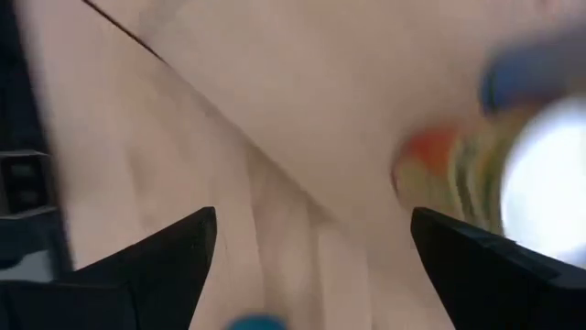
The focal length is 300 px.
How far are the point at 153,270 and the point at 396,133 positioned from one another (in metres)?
0.170

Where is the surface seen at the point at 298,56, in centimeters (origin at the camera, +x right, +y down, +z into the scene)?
(0.4, -7.0, 18.6)

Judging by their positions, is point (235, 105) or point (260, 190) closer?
point (235, 105)

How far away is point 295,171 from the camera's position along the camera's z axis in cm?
19.2

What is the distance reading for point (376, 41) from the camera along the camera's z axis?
0.189 m

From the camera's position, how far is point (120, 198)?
0.762 feet

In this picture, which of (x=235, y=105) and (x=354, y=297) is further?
(x=354, y=297)

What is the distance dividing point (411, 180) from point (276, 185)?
10.4 centimetres

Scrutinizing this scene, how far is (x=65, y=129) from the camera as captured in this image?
224mm

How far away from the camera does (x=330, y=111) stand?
19.1cm

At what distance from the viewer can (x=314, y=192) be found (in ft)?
0.634

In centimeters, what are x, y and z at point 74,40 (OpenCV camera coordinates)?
(-16.3, -9.4, 21.9)

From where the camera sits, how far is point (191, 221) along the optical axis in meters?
0.090

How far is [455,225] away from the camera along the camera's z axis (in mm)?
87

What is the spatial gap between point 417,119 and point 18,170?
26.6 cm

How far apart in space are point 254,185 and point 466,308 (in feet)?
0.590

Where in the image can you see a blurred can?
(531, 174)

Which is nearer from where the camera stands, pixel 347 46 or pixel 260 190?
pixel 347 46
